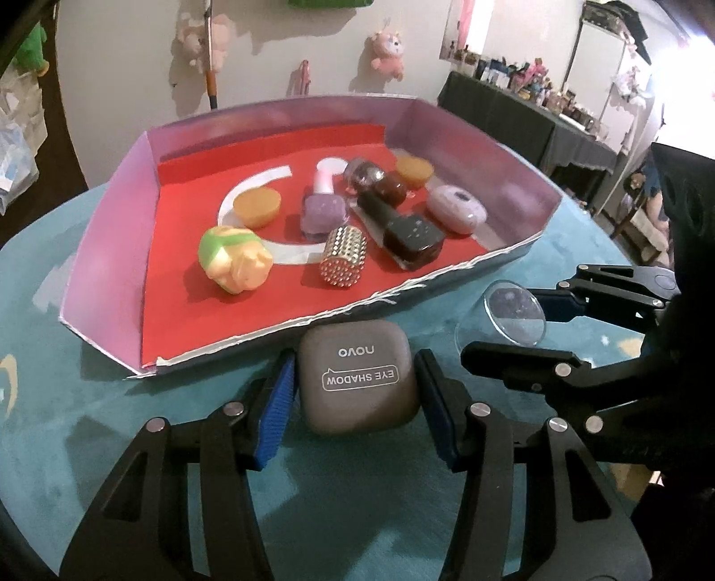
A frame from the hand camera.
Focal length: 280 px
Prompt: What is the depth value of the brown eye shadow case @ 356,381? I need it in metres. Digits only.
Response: 0.103

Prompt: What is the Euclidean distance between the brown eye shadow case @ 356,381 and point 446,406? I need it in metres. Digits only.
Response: 0.037

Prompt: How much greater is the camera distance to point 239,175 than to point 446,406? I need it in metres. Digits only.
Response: 0.160

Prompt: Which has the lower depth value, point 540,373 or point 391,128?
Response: point 540,373

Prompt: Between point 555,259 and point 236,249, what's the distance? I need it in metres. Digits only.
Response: 0.278

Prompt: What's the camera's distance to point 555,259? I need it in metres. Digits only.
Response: 0.223

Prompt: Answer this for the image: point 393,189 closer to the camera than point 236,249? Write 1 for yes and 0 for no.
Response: 0

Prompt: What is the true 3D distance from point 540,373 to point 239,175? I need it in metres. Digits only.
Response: 0.281

